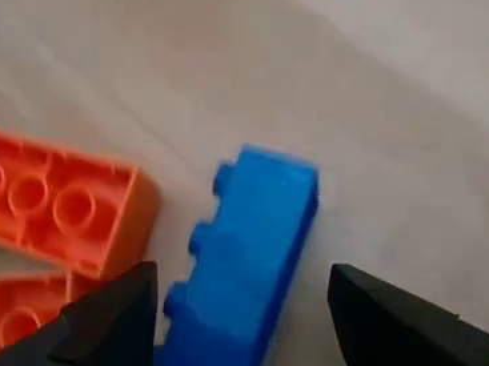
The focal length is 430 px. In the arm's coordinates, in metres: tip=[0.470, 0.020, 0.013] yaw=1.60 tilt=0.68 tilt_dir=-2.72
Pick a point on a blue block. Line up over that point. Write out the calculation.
Blue block: at (233, 281)
Spot straight below the gripper: (251, 275)
Offset right in the picture ≈ -0.001 m
Offset up in the picture ≈ -0.003 m
Picture right, in the arm's axes = (cos(yaw), sin(yaw)) = (cos(1.60), sin(1.60)) = (-0.029, 1.000)
Picture up, in the arm's axes = (-sin(yaw), cos(yaw)) = (-1.000, -0.029)
Move = offset right × picture right + offset up × picture up = -0.001 × (-0.029, 1.000) + (-0.003) × (-1.000, -0.029) = (0.003, -0.001) m
Goal = tip + move = (0.470, 0.020) + (0.003, -0.001) = (0.473, 0.019) m
Distance to move = √(0.003² + (-0.001)²) = 0.003 m
Already lined up (within 0.02 m)? 0.003 < 0.02, so yes
